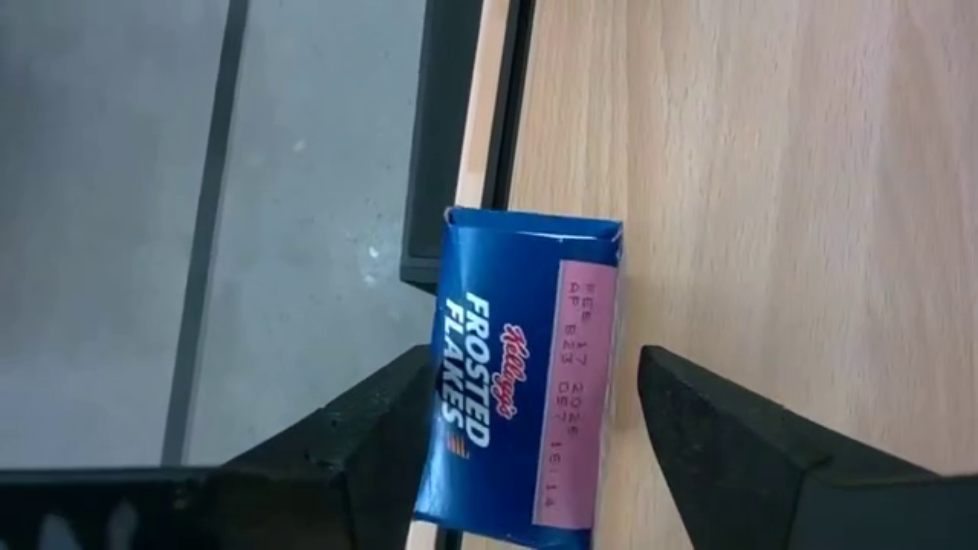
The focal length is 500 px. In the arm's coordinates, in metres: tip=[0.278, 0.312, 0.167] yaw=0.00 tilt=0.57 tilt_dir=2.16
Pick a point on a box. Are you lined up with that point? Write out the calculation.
Box: at (527, 281)
Spot straight below the gripper: (539, 365)
Gap right in the picture ~ 0.000 m
Gap up in the picture ~ 0.018 m
Picture right, in the arm's axes = (cos(yaw), sin(yaw)) = (cos(0.00), sin(0.00)) = (1.000, 0.000)
Picture up, in the arm's axes = (-sin(yaw), cos(yaw)) = (0.000, 1.000)
Move = gap right * picture right + gap up * picture up = 0.000 * (1.000, 0.000) + 0.018 * (0.000, 1.000) = (0.000, 0.018) m
Target = tip + move = (0.278, 0.312) + (0.000, 0.018) = (0.278, 0.330) m
Length of the move = sqrt(0.000**2 + 0.018**2) = 0.018 m
Lined up (within 0.02 m)? 0.018 < 0.02, so yes
